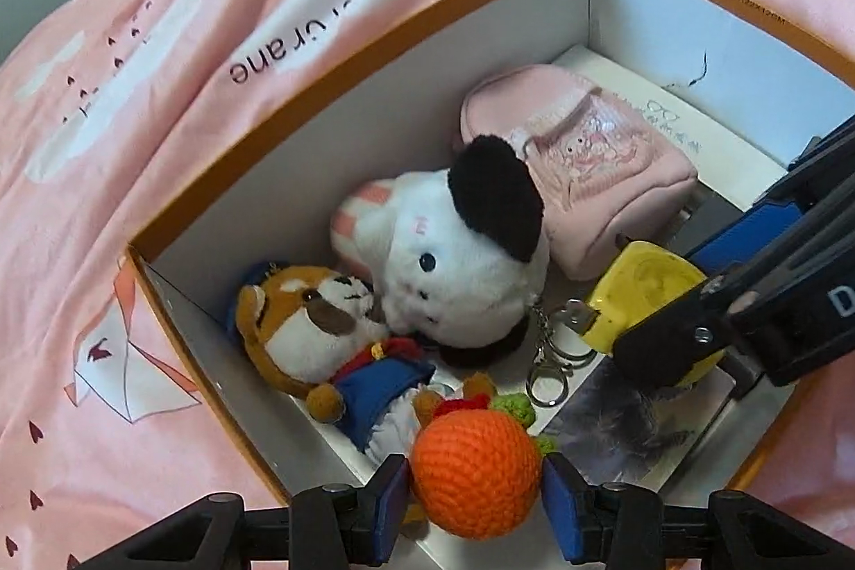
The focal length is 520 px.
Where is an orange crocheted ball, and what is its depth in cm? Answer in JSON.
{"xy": [475, 462], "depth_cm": 12.2}
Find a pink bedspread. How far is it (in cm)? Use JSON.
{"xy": [66, 431], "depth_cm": 21.9}
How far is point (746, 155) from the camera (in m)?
0.229
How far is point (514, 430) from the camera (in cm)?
13.1
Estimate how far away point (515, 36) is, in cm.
22.8
